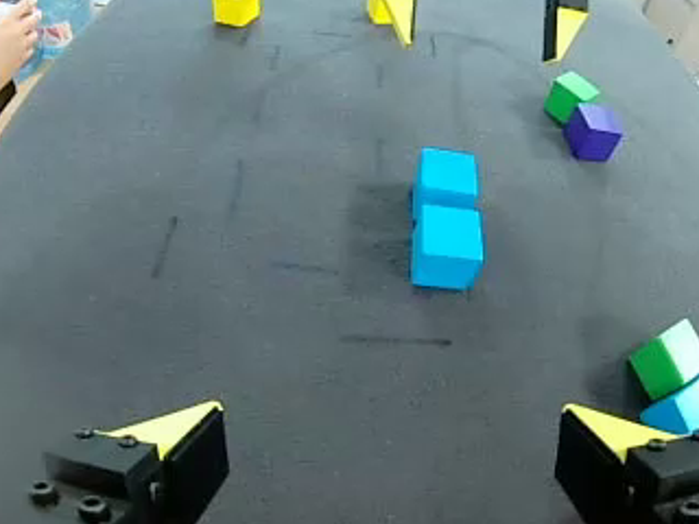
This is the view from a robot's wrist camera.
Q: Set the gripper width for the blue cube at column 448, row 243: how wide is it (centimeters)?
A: 3.4 cm.
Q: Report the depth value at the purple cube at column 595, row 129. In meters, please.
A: 0.294 m.
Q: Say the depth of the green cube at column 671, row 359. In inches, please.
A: 7.9 in.
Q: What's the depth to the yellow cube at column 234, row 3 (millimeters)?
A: 343 mm.
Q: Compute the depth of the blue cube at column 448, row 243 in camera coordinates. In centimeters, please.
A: 22.1 cm.
